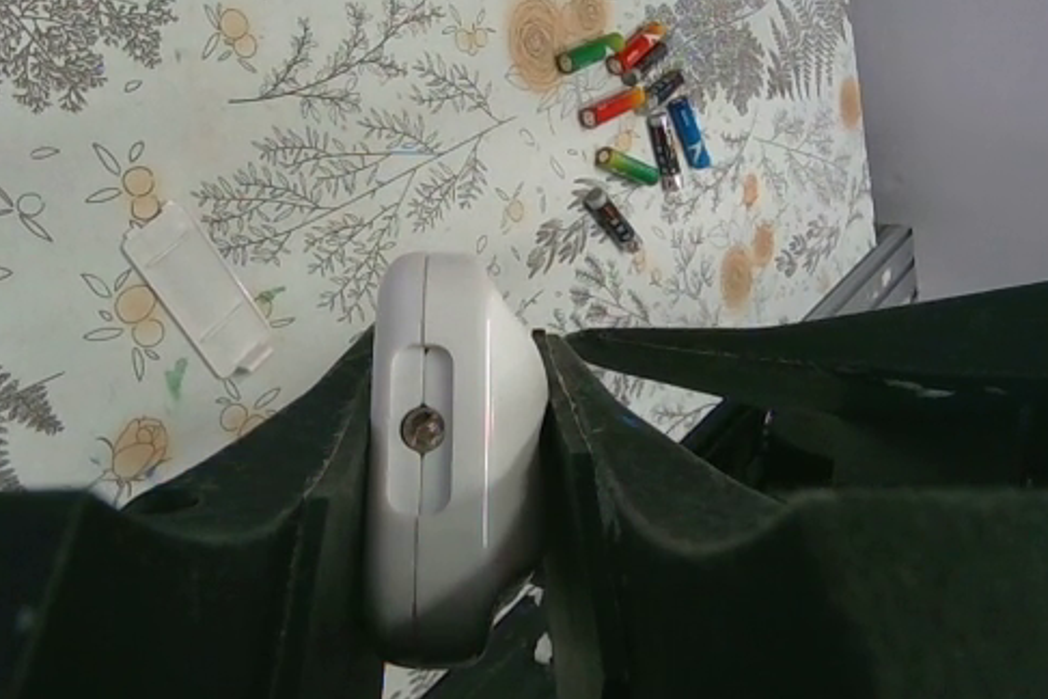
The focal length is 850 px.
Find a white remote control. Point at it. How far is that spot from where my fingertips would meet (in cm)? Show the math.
Where the fingertips would meet: pixel (469, 347), depth ~ 14.9 cm
White remote control: pixel (458, 404), depth ~ 9.6 cm
Ahead = object depth - fingertip depth = 9.6 - 14.9 = -5.3 cm
Right of the fingertips ~ -0.1 cm
Down from the fingertips ~ 0.0 cm
Straight-line distance = sqrt(ahead**2 + right**2 + down**2) = sqrt((-5.3)**2 + (-0.1)**2 + 0.0**2) = 5.3 cm
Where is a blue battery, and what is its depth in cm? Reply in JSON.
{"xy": [682, 113], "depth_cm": 45.7}
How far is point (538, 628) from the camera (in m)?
0.394
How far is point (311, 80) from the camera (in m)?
0.296
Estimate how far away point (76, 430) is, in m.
0.242
